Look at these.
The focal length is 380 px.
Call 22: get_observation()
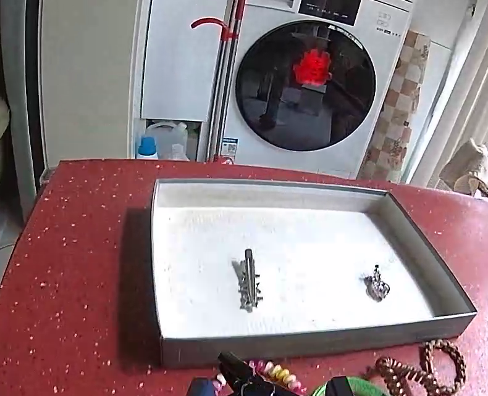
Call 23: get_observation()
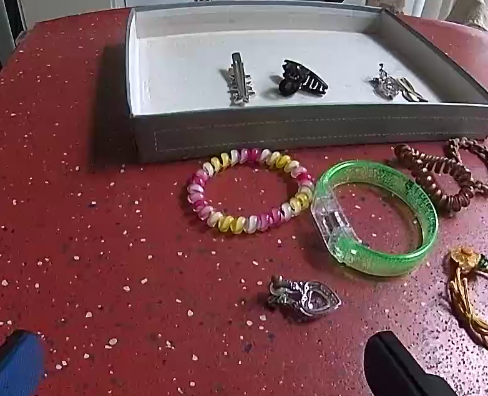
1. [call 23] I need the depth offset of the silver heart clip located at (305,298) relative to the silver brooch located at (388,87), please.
-13.8cm
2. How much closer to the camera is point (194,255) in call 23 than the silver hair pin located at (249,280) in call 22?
13.7cm
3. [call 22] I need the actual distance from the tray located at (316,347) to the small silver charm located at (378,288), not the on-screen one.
11.2cm
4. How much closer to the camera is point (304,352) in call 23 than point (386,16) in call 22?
100.1cm
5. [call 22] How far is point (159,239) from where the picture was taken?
37.3cm
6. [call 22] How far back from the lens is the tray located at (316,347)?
27.0cm
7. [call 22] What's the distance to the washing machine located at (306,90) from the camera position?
129.7cm
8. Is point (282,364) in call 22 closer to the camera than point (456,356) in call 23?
no
